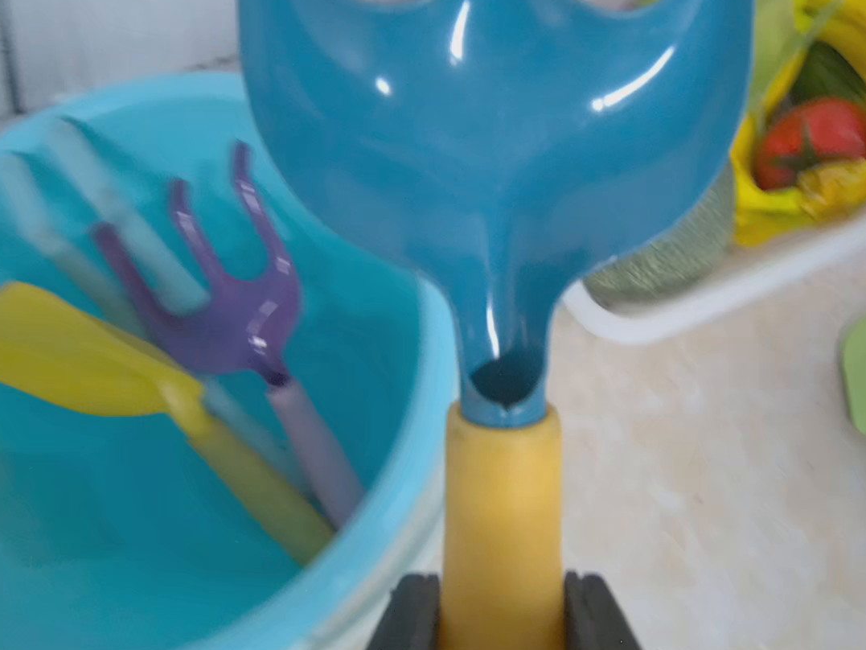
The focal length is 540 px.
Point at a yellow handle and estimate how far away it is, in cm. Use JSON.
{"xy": [501, 586], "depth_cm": 7.7}
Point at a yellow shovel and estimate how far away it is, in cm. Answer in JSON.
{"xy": [18, 339], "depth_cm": 21.1}
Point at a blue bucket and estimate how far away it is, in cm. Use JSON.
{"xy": [51, 566], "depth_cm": 20.8}
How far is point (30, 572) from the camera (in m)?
0.20
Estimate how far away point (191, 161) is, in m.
0.25
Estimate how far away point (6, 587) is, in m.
0.19
